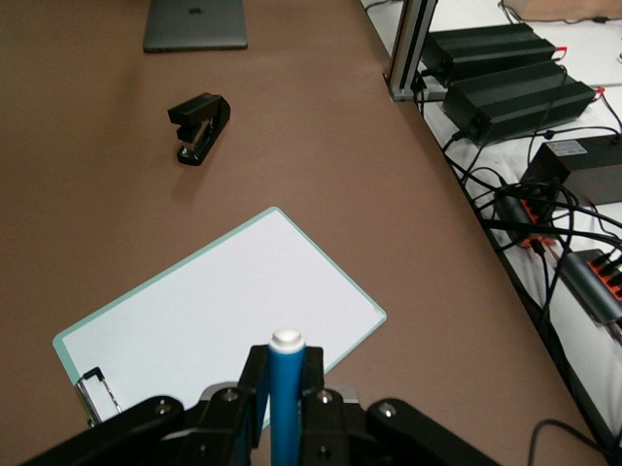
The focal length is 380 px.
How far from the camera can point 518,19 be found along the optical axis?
3.203 ft

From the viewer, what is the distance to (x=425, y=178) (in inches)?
23.35

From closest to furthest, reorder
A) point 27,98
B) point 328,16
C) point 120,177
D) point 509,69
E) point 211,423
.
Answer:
point 211,423
point 120,177
point 27,98
point 509,69
point 328,16

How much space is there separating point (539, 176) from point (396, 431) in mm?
576

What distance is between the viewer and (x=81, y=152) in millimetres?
582

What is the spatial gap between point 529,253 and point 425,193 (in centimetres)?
16.7

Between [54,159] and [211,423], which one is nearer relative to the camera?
[211,423]

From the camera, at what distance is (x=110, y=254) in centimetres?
47.5

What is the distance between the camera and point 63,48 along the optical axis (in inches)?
29.84

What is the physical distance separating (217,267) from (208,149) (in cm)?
22.1

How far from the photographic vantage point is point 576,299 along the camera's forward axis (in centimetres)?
48.6

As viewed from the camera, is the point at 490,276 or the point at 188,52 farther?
the point at 188,52

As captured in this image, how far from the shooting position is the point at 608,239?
17.45 inches

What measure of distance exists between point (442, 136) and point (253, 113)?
34.0 centimetres

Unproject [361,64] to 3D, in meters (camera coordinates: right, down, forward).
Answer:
(0.100, -0.356, 0.783)

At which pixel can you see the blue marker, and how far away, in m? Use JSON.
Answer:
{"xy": [286, 389], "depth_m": 0.156}

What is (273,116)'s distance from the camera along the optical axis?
66.3 centimetres

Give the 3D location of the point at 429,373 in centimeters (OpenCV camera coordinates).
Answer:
(12.7, 15.2, 41.0)
